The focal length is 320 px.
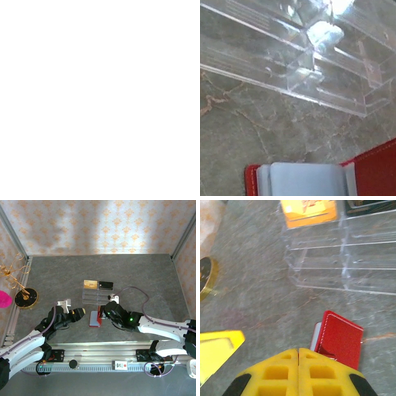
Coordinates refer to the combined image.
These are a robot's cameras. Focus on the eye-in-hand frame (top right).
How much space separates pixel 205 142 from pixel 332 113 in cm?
12.1

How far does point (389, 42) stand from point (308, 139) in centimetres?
11.9

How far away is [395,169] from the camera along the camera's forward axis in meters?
0.180

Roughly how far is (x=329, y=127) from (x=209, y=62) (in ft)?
0.362

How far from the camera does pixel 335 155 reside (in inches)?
10.34

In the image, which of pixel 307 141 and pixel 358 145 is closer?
pixel 307 141

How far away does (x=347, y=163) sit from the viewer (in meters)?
0.225

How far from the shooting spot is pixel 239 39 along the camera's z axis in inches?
9.24

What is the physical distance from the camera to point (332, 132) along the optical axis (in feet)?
0.886

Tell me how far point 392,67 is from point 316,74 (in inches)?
5.11

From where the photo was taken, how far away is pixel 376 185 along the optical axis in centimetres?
19.2

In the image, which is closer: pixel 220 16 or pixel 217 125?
pixel 217 125

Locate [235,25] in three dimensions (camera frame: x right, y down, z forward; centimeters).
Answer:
(-4.3, -5.0, 23.6)

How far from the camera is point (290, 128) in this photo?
0.785ft

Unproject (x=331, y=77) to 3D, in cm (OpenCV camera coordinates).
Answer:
(3.0, -1.8, 29.2)

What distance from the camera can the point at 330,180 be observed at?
216mm

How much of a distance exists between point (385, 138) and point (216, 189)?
0.636ft

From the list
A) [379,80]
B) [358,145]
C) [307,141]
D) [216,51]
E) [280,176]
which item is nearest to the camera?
[280,176]

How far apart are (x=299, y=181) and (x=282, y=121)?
5.1cm

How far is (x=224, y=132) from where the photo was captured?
0.201 metres

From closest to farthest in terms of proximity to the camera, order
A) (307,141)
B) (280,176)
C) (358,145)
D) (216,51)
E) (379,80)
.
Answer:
(280,176)
(216,51)
(307,141)
(358,145)
(379,80)

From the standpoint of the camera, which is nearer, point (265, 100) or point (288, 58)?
point (265, 100)

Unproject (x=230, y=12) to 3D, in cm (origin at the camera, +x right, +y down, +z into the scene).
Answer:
(-4.0, -5.1, 20.6)
